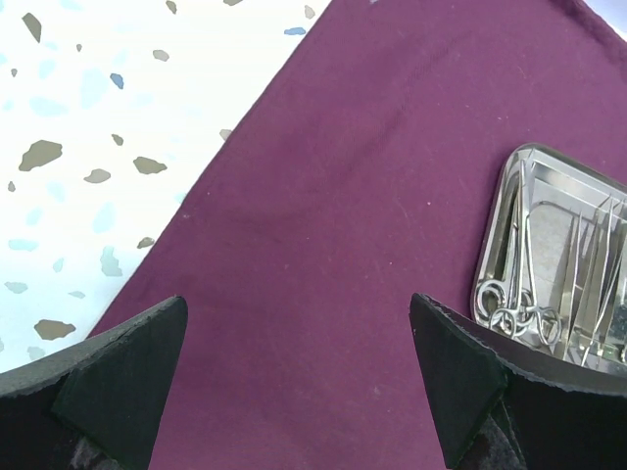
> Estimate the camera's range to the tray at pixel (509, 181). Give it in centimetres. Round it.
30 cm
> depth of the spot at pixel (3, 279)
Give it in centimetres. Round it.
21 cm
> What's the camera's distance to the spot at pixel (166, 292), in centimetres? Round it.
23 cm
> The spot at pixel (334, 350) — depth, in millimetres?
248 mm
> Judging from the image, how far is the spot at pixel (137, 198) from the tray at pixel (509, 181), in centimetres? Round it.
27 cm
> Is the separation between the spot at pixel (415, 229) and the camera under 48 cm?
yes
